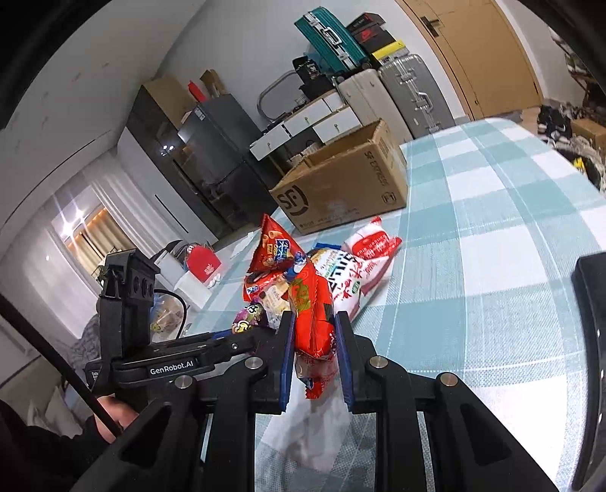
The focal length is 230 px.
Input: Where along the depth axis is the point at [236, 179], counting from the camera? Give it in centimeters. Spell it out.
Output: Two hundred fifty-three centimetres
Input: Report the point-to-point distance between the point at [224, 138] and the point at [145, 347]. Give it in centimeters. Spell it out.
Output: Two hundred sixty-two centimetres
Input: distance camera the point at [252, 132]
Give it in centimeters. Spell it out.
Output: Two hundred forty-three centimetres
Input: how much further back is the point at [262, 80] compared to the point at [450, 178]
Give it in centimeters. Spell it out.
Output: One hundred sixty-nine centimetres
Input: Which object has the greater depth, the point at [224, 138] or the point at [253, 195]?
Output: The point at [253, 195]
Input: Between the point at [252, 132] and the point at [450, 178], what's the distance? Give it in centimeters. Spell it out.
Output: Two hundred seventy-two centimetres
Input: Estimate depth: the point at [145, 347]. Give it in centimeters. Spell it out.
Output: Fifteen centimetres
